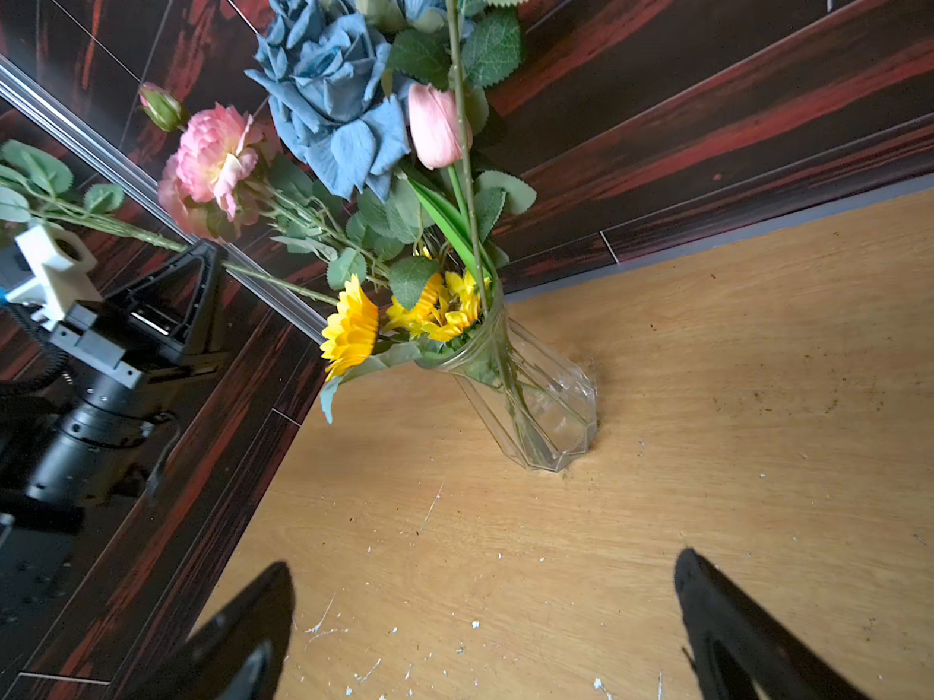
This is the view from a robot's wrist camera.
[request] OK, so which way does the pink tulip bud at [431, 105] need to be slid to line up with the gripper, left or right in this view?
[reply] right
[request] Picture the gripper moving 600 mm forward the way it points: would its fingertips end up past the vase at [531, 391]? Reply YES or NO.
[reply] YES
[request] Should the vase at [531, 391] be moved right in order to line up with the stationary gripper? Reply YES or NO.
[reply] NO
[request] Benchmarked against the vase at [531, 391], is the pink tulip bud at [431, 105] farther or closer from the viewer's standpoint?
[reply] closer
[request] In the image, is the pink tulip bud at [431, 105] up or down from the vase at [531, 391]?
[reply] up
